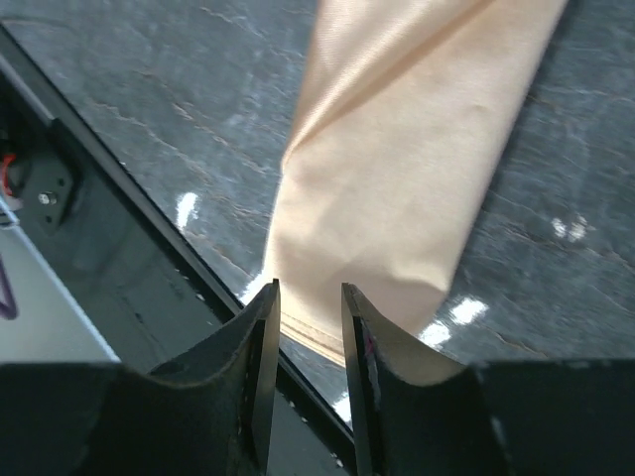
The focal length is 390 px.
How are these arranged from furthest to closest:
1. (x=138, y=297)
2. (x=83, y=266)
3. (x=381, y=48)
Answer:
(x=83, y=266) → (x=138, y=297) → (x=381, y=48)

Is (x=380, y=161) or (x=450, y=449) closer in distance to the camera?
(x=450, y=449)

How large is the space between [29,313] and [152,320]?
18.6 cm

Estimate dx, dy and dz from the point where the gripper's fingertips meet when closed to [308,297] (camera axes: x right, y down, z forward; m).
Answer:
(-0.002, 0.009, 0.049)

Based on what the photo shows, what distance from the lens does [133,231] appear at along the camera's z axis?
0.902ft

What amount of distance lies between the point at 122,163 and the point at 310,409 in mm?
205

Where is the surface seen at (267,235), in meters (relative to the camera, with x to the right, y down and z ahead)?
(-0.027, -0.002, 0.220)

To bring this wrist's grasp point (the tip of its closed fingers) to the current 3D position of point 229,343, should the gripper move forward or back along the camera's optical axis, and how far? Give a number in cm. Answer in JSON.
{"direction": "back", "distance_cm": 6.0}

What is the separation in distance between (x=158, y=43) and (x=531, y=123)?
20.5 centimetres

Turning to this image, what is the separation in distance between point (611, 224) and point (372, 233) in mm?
92

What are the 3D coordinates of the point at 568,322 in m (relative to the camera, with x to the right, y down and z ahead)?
(0.103, 0.034, 0.157)

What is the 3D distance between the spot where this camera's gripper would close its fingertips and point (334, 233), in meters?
0.048

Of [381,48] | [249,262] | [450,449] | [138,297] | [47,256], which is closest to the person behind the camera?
[450,449]

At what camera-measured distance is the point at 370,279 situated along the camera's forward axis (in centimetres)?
18.4

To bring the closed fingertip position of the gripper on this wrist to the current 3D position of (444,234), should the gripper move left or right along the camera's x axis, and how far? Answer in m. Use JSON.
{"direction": "right", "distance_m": 0.057}

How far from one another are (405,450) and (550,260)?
4.99 inches

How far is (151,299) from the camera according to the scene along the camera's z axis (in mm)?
281

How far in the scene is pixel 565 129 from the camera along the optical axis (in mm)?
143

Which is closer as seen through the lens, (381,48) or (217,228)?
(381,48)

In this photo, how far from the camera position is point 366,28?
0.542ft

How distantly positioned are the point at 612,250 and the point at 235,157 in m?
0.181

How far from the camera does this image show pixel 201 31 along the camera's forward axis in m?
0.210

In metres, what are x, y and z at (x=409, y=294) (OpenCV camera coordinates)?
(0.043, 0.025, 0.178)

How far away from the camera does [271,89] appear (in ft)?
0.650

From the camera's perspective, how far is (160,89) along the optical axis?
23.4 cm

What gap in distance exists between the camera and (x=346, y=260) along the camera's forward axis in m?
0.188
